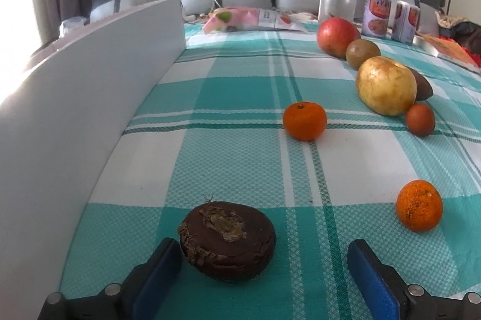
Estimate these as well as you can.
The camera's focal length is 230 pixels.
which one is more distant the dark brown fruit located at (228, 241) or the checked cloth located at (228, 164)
Farther: the checked cloth

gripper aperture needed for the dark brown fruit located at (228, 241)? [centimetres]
I'd say 4.6 centimetres.

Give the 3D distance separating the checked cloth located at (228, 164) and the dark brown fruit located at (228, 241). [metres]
Looks like 0.071 metres.

